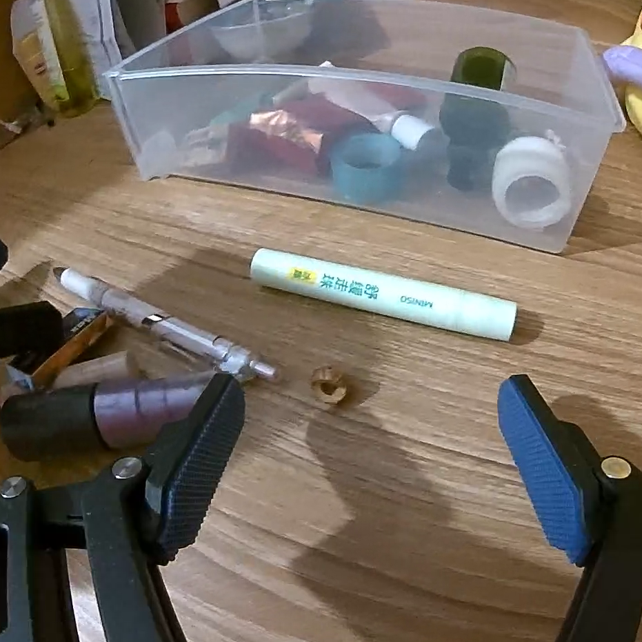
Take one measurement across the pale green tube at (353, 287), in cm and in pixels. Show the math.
Physical size ≈ 10.7 cm
Edge pixels: (250, 264), (514, 323)
Apparent size = √((514 − 250)² + (323 − 264)²) = 271 px
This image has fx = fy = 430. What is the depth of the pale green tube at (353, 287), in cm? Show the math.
Distance = focal length × physical size ÷ apparent size = 430 × 10.7 ÷ 271 = 17.0 cm
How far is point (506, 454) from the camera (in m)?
0.13
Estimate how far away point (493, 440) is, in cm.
13.2
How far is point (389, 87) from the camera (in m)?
0.15
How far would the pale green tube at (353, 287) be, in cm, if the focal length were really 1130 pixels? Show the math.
Distance = focal length × physical size ÷ apparent size = 1130 × 10.7 ÷ 271 = 44.6 cm
